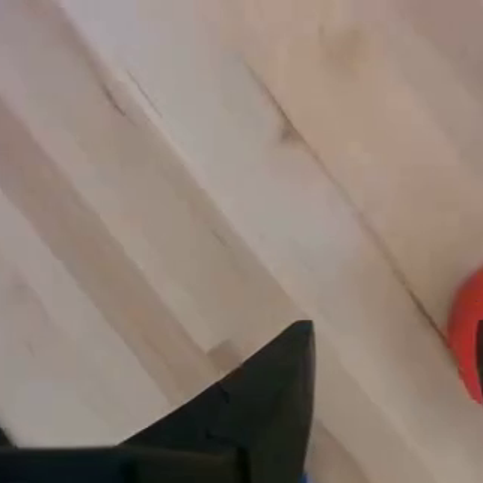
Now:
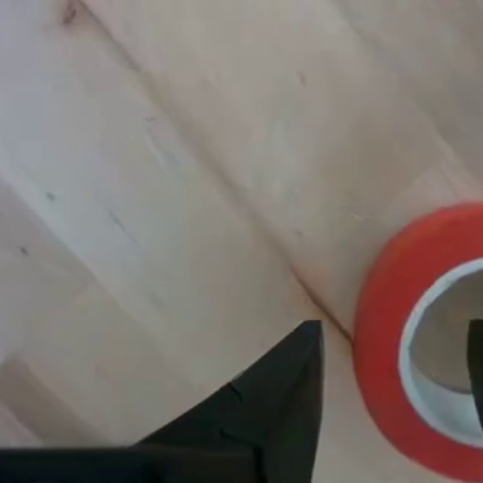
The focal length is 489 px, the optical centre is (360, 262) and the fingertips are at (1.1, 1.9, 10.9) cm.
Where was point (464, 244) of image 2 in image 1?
out of view
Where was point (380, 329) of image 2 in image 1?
[465, 332]
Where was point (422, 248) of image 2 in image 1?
out of view
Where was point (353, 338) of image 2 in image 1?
[446, 337]
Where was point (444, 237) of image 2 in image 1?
out of view
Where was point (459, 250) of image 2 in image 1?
out of view
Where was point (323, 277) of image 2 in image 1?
[428, 296]
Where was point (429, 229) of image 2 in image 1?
out of view
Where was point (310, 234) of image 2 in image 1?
[420, 268]
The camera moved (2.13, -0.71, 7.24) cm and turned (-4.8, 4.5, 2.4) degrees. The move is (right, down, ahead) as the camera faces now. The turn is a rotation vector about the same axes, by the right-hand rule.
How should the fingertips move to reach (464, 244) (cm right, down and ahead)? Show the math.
Match in image 1: out of view, so can't triangulate
Estimated depth ~ 10.7 cm
Right of the camera = (x - centre x) * depth / focal length = (464 - 360) * 10.7 / 489 = 2.3 cm
Down from the camera = (y - centre y) * depth / focal length = (244 - 262) * 10.7 / 489 = -0.4 cm
Offset = (right, down, depth) - fingertips = (2.3, -0.4, 10.7) - (1.1, 1.9, 10.9) = (1.2, -2.3, -0.2) cm
Between the fingers? no
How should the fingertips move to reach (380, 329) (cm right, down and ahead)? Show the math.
Match in image 1: (465, 332)
Lens distortion: small
Without the rotation = (465, 332) rotated by (4.8, -4.5, -2.4) degrees = (427, 286)
Shift in x = 427 - 380 = 47 px
Pixels from centre = 427 - 360 = 67 px
Depth = (focal length * move right - pixels from centre * move ahead) / shift = (489 * 2.13 - 67 * 7.24) / 47 = (1041.57 - 485.08) / 47 = 556.49 / 47 = 11.8 cm
Right of the camera = (x - centre x) * depth / focal length = (380 - 360) * 11.8 / 489 = 0.5 cm
Down from the camera = (y - centre y) * depth / focal length = (329 - 262) * 11.8 / 489 = 1.6 cm
Offset = (right, down, depth) - fingertips = (0.5, 1.6, 11.8) - (1.1, 1.9, 10.9) = (-0.6, -0.3, 0.9) cm
Between the fingers? maybe
